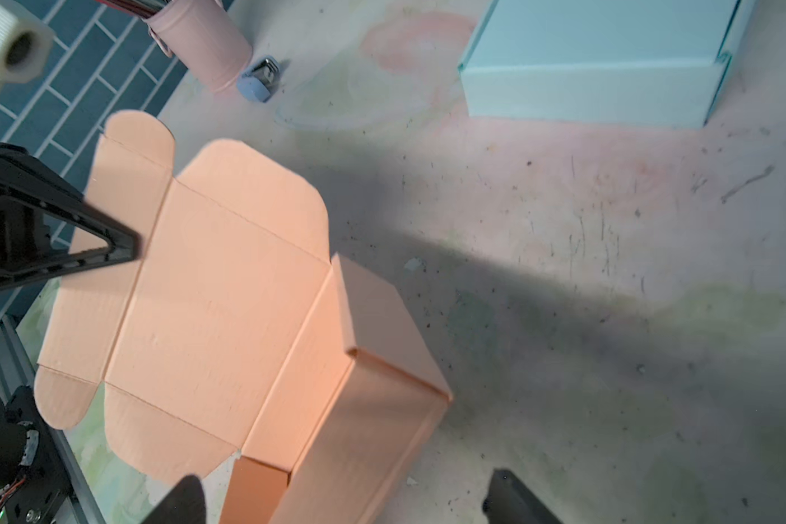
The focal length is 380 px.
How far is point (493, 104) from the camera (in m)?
0.296
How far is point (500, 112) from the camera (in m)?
0.297
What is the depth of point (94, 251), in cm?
21.6
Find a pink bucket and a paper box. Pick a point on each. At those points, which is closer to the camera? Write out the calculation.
Pink bucket: at (194, 29), depth ≈ 49.7 cm
Paper box: at (247, 342), depth ≈ 24.1 cm
Comparison: 24.1 < 49.7
Closer: paper box
